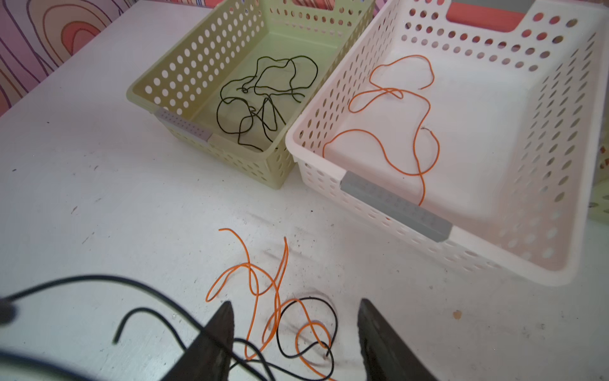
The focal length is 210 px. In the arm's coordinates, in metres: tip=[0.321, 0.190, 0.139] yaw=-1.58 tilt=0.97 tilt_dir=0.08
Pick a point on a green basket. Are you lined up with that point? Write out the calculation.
Green basket: at (246, 30)
Going straight down, the gripper lands at: (307, 312)
Error right in the picture ≈ -0.087 m
Error up in the picture ≈ 0.402 m
Picture right, in the arm's axes = (cos(yaw), sin(yaw)) = (cos(-1.58), sin(-1.58)) = (-0.009, -1.000)
Picture up, in the arm's axes = (-sin(yaw), cos(yaw)) = (1.000, -0.009)
Move = error right * picture right + error up * picture up = -0.087 * (-0.009, -1.000) + 0.402 * (1.000, -0.009) = (0.403, 0.083) m
Goal = tip + move = (0.321, 0.190) + (0.403, 0.083) = (0.724, 0.273) m
Distance to move = sqrt(0.403^2 + 0.083^2) = 0.411 m
Lined up (within 0.02 m)? 0.411 >= 0.02, so no
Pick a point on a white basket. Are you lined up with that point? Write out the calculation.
White basket: at (514, 116)
Going straight down, the gripper lands at: (307, 312)
Error right in the picture ≈ 0.264 m
Error up in the picture ≈ 0.196 m
Picture right, in the arm's axes = (cos(yaw), sin(yaw)) = (cos(-1.58), sin(-1.58)) = (-0.009, -1.000)
Picture up, in the arm's axes = (-sin(yaw), cos(yaw)) = (1.000, -0.009)
Move = error right * picture right + error up * picture up = 0.264 * (-0.009, -1.000) + 0.196 * (1.000, -0.009) = (0.194, -0.266) m
Goal = tip + move = (0.321, 0.190) + (0.194, -0.266) = (0.515, -0.076) m
Distance to move = sqrt(0.194^2 + (-0.266)^2) = 0.329 m
Lined up (within 0.02 m)? 0.329 >= 0.02, so no
